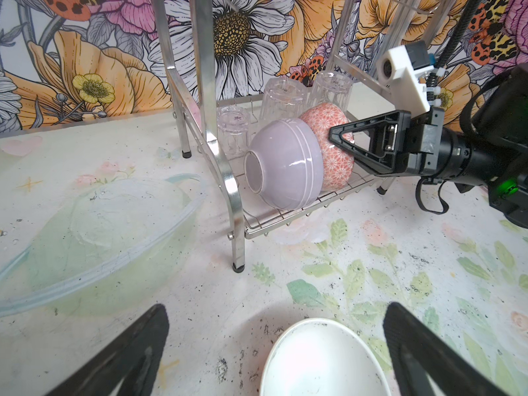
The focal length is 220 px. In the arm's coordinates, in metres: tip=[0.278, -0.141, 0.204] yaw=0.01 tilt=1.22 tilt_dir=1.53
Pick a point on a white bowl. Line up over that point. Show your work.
White bowl: pixel (322, 360)
Where the gripper would land: (249, 374)
Offset right in the image: about 0.078 m
Offset up in the image: about 0.011 m
Image right, in the arm's axes = (cos(yaw), sin(yaw)) = (cos(0.01), sin(0.01)) = (1.000, 0.010)
Image up, in the arm's axes = (-sin(yaw), cos(yaw)) = (-0.010, 1.000)
Move = offset right * image right + offset up * image up = 0.078 * (1.000, 0.010) + 0.011 * (-0.010, 1.000) = (0.078, 0.012) m
Goal = tip + move = (0.278, -0.141) + (0.078, 0.012) = (0.356, -0.129) m
Distance to move = sqrt(0.078^2 + 0.012^2) = 0.079 m
Already lined up (within 0.02 m)? 0.079 >= 0.02, so no
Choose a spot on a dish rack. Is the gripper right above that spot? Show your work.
Dish rack: pixel (229, 185)
Where the gripper would land: (249, 374)
Offset right in the image: about -0.035 m
Offset up in the image: about 0.116 m
Image right, in the arm's axes = (cos(yaw), sin(yaw)) = (cos(0.01), sin(0.01)) = (1.000, 0.010)
Image up, in the arm's axes = (-sin(yaw), cos(yaw)) = (-0.010, 1.000)
Move = offset right * image right + offset up * image up = -0.035 * (1.000, 0.010) + 0.116 * (-0.010, 1.000) = (-0.036, 0.116) m
Goal = tip + move = (0.278, -0.141) + (-0.036, 0.116) = (0.242, -0.025) m
Distance to move = sqrt((-0.036)^2 + 0.116^2) = 0.121 m
Lined up (within 0.02 m)? 0.121 >= 0.02, so no
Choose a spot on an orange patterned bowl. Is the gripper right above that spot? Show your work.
Orange patterned bowl: pixel (333, 167)
Where the gripper would land: (249, 374)
Offset right in the image: about 0.082 m
Offset up in the image: about 0.176 m
Image right, in the arm's axes = (cos(yaw), sin(yaw)) = (cos(0.01), sin(0.01)) = (1.000, 0.010)
Image up, in the arm's axes = (-sin(yaw), cos(yaw)) = (-0.010, 1.000)
Move = offset right * image right + offset up * image up = 0.082 * (1.000, 0.010) + 0.176 * (-0.010, 1.000) = (0.080, 0.177) m
Goal = tip + move = (0.278, -0.141) + (0.080, 0.177) = (0.358, 0.036) m
Distance to move = sqrt(0.080^2 + 0.177^2) = 0.194 m
Lined up (within 0.02 m)? 0.194 >= 0.02, so no
